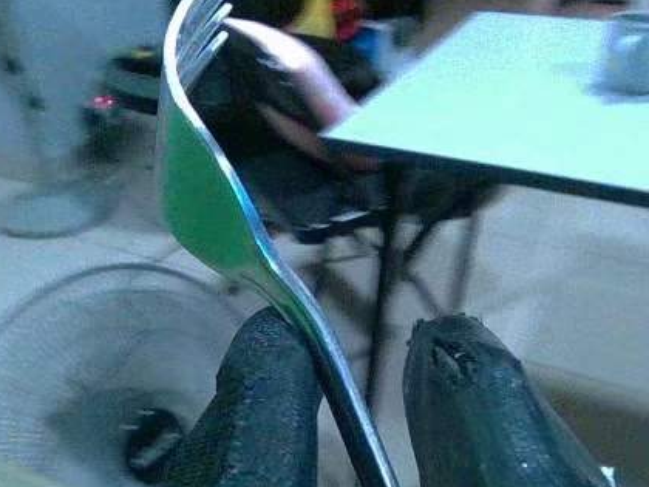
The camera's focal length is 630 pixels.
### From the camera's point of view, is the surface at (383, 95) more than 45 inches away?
no

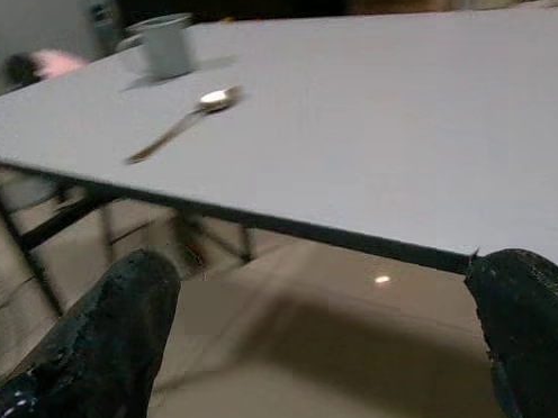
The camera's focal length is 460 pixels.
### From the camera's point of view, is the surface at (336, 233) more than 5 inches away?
yes

